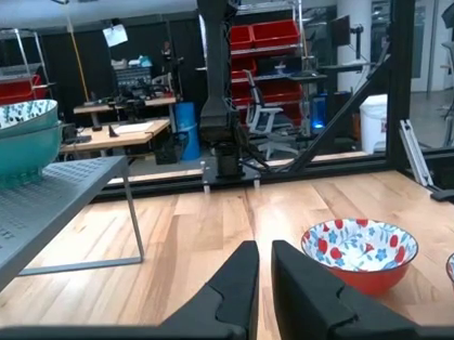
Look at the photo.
The way the red-flowered mini bowl at x=365, y=248 must go, vertically in the frame, to land at the teal bowl at x=7, y=160 is up.
Relative to the teal bowl at x=7, y=160, the gripper is on the right.
In the image, the sideways direction away from the red-flowered mini bowl at x=365, y=248 for the gripper is left.
